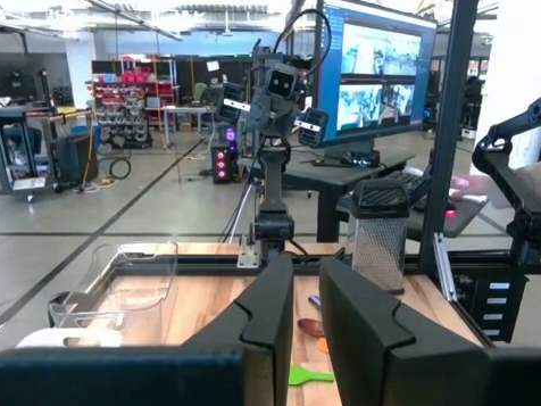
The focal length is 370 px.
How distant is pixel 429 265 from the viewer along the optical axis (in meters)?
0.70

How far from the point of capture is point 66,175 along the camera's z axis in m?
3.48

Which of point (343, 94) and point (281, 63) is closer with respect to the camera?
point (281, 63)

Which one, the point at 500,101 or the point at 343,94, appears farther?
the point at 500,101

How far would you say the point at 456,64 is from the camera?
1.952 ft

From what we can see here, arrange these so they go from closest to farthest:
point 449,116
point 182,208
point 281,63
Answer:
1. point 281,63
2. point 449,116
3. point 182,208

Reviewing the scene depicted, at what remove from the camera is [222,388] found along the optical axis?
3.6 cm

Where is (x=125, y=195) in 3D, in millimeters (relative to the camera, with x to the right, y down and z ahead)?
(-1278, -70, 3246)

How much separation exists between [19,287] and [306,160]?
1.88 metres

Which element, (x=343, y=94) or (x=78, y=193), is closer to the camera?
(x=343, y=94)

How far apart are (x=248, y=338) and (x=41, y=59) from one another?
15.807 feet

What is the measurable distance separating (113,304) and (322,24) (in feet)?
2.33

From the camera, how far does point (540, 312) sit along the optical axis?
6.128 feet

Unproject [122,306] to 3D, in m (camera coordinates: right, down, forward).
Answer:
(-0.251, 0.175, 0.619)

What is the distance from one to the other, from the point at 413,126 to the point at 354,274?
44.51 inches

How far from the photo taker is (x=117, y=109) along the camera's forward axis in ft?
13.29

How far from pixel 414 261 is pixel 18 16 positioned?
15.486ft

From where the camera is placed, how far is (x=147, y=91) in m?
4.12

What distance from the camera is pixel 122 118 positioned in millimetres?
4096

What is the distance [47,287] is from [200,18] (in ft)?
10.18

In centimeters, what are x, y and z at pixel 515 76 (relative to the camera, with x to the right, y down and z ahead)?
(201.2, -103.7, 299.4)

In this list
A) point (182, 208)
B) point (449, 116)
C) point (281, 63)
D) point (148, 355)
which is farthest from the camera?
point (182, 208)

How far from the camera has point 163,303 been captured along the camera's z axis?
622 millimetres
